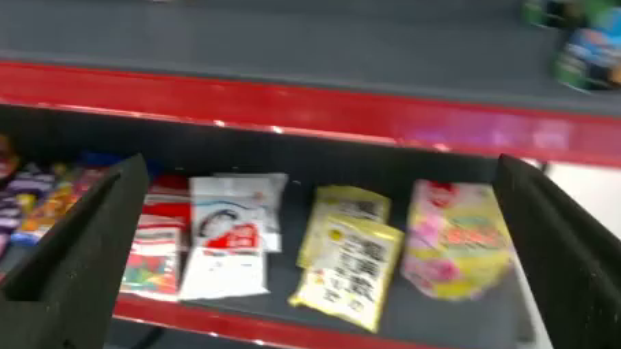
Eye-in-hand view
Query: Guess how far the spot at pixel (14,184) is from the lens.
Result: Roughly 83.8 centimeters from the viewpoint.
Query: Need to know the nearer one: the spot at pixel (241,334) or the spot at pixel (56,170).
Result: the spot at pixel (241,334)
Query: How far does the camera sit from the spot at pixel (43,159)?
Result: The camera is 91.3 centimeters from the spot at pixel (43,159).
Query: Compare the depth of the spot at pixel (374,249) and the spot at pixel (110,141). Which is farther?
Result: The farther one is the spot at pixel (110,141).
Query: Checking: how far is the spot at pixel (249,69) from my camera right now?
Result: 37.6 centimeters from the camera.
